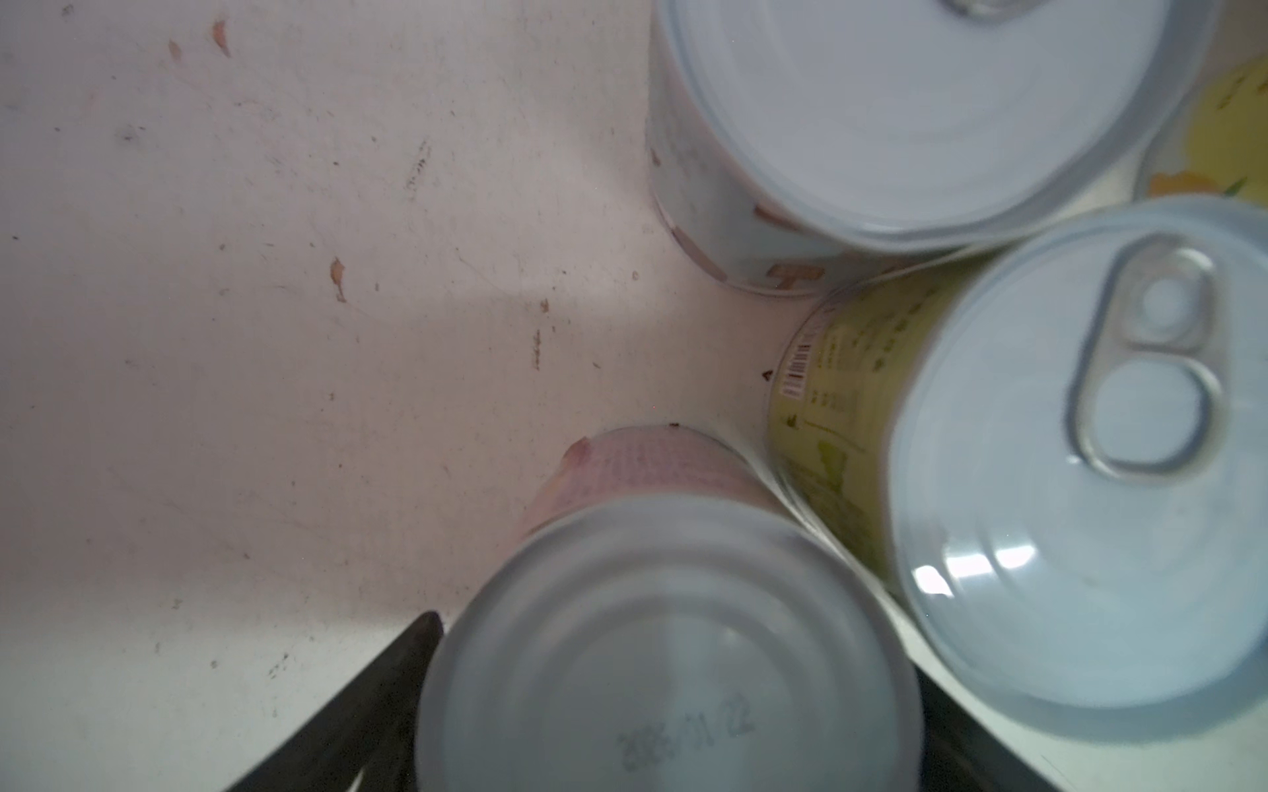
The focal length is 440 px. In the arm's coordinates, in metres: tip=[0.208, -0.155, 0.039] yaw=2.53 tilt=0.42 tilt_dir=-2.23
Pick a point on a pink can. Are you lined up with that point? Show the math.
Pink can: pixel (665, 616)
Spot straight below the gripper: (634, 645)
Gap right in the image ≈ 0.003 m
Gap up in the image ≈ 0.022 m
Image right, in the arm's axes = (cos(yaw), sin(yaw)) = (cos(2.53), sin(2.53)) = (-0.819, 0.574)
Image up, in the arm's axes = (-sin(yaw), cos(yaw)) = (-0.574, -0.819)
Move = gap right * image right + gap up * image up = 0.003 * (-0.819, 0.574) + 0.022 * (-0.574, -0.819) = (-0.015, -0.016) m
Goal = tip + move = (0.208, -0.155) + (-0.015, -0.016) = (0.193, -0.171) m
Distance to move = sqrt((-0.015)^2 + (-0.016)^2) = 0.022 m
Lined up (within 0.02 m)? 0.022 >= 0.02, so no
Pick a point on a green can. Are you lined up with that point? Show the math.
Green can: pixel (1070, 481)
Spot straight below the gripper: (634, 645)
Gap right in the image ≈ 0.063 m
Gap up in the image ≈ 0.039 m
Image right, in the arm's axes = (cos(yaw), sin(yaw)) = (cos(2.53), sin(2.53)) = (-0.819, 0.574)
Image up, in the arm's axes = (-sin(yaw), cos(yaw)) = (-0.574, -0.819)
Move = gap right * image right + gap up * image up = 0.063 * (-0.819, 0.574) + 0.039 * (-0.574, -0.819) = (-0.074, 0.004) m
Goal = tip + move = (0.208, -0.155) + (-0.074, 0.004) = (0.134, -0.151) m
Distance to move = sqrt((-0.074)^2 + 0.004^2) = 0.074 m
Lined up (within 0.02 m)? 0.074 >= 0.02, so no
